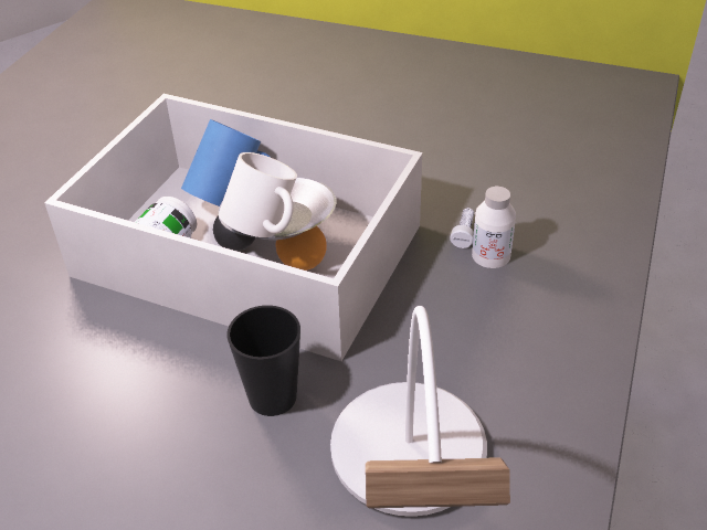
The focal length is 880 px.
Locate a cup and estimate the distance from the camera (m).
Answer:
[271,372], 0.892 m

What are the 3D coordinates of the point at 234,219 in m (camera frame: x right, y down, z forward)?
(-0.136, -0.052, 1.005)

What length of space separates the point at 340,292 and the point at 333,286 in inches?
0.58

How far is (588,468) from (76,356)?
585 millimetres

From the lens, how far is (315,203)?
110.7 cm

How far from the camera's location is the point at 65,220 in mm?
1048

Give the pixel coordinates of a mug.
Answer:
[217,161]

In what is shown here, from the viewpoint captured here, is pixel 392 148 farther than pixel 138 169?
No

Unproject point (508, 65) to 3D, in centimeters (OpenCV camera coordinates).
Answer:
(26.3, -33.8, 148.6)

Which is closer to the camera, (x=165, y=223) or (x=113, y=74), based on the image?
(x=165, y=223)

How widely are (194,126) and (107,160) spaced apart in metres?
0.148

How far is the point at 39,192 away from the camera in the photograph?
49.40 inches

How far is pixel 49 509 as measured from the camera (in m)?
0.875

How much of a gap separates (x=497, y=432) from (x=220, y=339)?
340 millimetres

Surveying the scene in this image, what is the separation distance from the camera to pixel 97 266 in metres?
1.084

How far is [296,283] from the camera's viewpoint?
95.1 cm

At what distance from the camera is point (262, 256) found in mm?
1139

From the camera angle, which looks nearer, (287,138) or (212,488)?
(212,488)

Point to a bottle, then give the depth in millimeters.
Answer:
(494, 229), 1074 millimeters

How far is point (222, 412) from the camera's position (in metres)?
0.958
